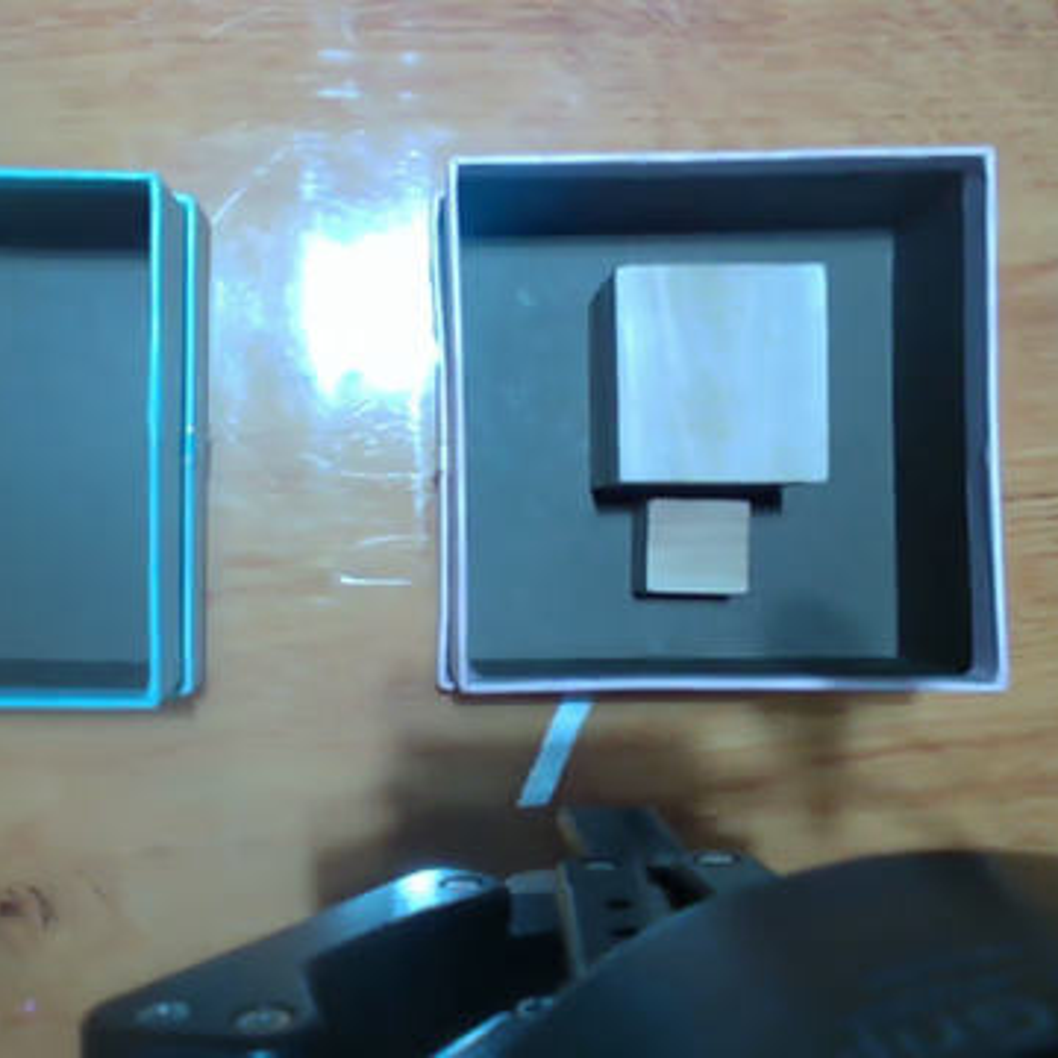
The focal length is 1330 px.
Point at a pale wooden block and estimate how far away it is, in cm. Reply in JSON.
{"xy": [695, 562], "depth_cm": 39.8}
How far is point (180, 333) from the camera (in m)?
0.394
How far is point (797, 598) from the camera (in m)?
0.430
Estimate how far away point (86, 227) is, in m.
0.405
